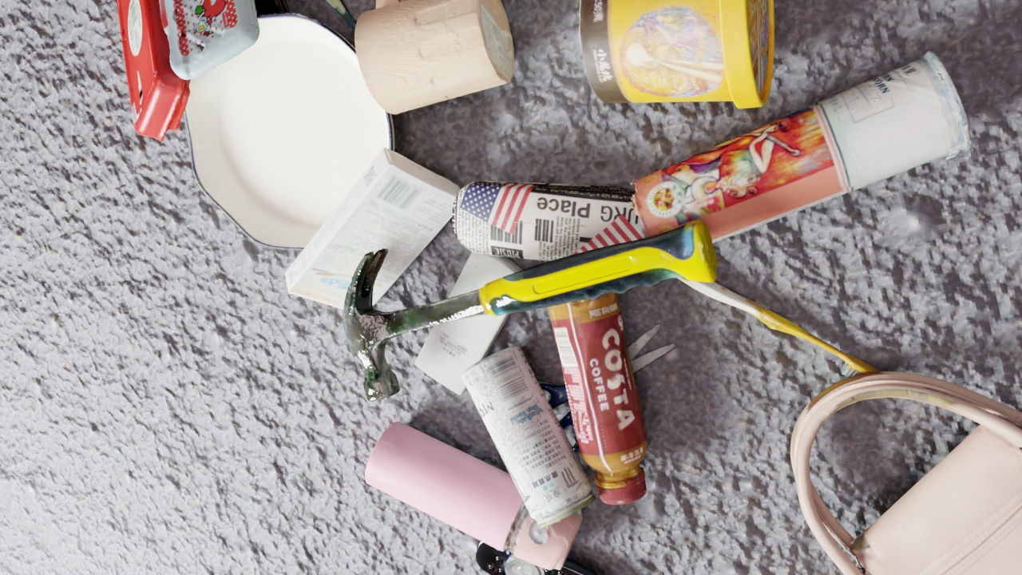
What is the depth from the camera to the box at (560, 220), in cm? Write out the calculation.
Edges: (452, 219), (642, 225)
Physical span across the view ≈ 15.8 cm
Span in the image = √((642 − 452)² + (225 − 219)²) = 190 px
Focal length ≈ 730 px
Depth = focal length × physical span / span in the image = 730 × 15.8 / 190 = 60.7 cm
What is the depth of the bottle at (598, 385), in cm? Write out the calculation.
Edges: (581, 301), (626, 504)
Physical span across the view ≈ 17.2 cm
Span in the image = √((626 − 581)² + (504 − 301)²) = 208 px
Depth = focal length × physical span / span in the image = 730 × 17.2 / 208 = 60.4 cm
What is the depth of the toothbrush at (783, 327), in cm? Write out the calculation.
Edges: (695, 281), (874, 371)
Physical span across the view ≈ 15.9 cm
Span in the image = √((874 − 695)² + (371 − 281)²) = 200 px
Depth = focal length × physical span / span in the image = 730 × 15.9 / 200 = 58.0 cm
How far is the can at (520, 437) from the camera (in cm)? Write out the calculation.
Edges: (487, 355), (568, 516)
Physical span across the view ≈ 15.4 cm
Span in the image = √((568 − 487)² + (516 − 355)²) = 180 px
Depth = focal length × physical span / span in the image = 730 × 15.4 / 180 = 62.5 cm
